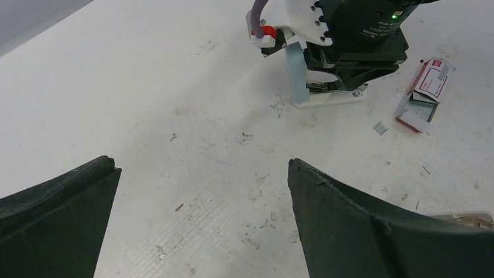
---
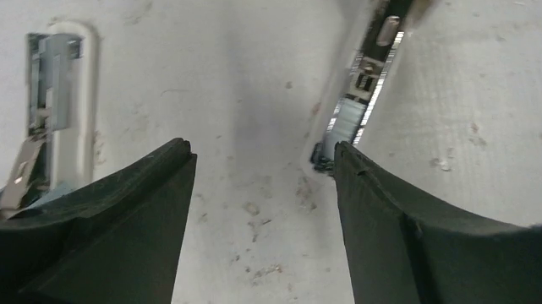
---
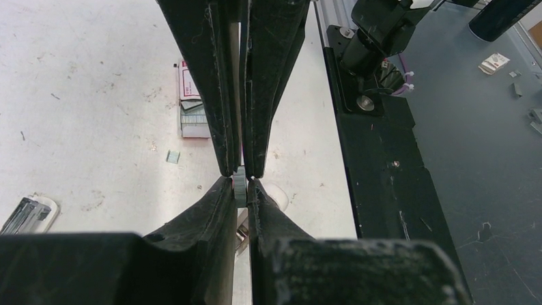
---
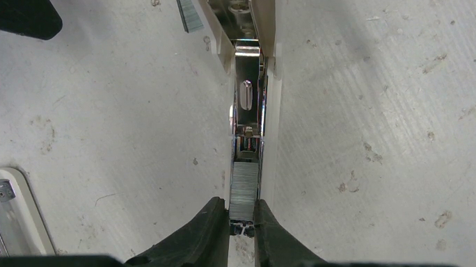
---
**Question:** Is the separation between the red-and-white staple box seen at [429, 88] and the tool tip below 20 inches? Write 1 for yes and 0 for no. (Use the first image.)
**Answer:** 1

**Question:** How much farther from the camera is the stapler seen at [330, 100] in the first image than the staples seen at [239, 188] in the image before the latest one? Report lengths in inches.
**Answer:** 10.7 inches

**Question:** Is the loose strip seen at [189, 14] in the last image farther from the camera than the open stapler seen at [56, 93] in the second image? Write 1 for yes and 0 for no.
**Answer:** 0

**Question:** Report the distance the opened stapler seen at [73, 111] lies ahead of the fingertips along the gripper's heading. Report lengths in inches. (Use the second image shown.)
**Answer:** approx. 2.1 inches

